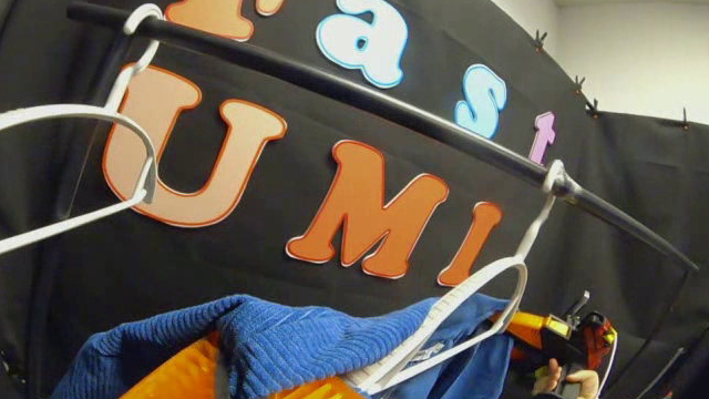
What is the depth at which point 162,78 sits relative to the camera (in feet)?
1.68

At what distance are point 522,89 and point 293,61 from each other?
1014 mm

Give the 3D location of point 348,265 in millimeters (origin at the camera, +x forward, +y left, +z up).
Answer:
(796, 8, -169)

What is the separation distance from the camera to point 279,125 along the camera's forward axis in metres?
0.65

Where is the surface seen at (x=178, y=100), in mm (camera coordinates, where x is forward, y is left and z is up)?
(539, 301, 197)

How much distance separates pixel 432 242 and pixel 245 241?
0.47m

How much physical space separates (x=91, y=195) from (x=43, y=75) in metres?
0.28

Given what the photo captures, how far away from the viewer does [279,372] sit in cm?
10.0

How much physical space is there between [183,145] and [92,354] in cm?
53.1

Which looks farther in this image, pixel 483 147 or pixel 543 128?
pixel 543 128

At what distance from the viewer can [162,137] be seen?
0.54 m

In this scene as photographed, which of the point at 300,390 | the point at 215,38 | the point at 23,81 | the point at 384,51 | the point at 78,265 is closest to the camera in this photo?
the point at 300,390

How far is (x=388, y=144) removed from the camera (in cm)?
76.8

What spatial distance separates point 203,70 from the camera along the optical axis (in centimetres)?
54.7

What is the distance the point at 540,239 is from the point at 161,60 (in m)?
1.06

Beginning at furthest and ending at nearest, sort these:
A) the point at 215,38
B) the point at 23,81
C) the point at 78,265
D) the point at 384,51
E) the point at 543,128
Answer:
the point at 543,128, the point at 384,51, the point at 78,265, the point at 23,81, the point at 215,38

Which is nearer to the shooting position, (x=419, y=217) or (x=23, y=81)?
(x=23, y=81)

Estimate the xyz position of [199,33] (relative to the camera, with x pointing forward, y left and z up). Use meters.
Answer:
(0.195, 0.097, 0.126)

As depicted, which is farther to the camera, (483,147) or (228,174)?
(228,174)

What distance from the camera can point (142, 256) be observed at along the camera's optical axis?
590mm

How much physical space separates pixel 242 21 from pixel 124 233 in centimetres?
51.9

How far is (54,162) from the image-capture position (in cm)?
49.6

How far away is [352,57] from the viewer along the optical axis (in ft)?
2.27
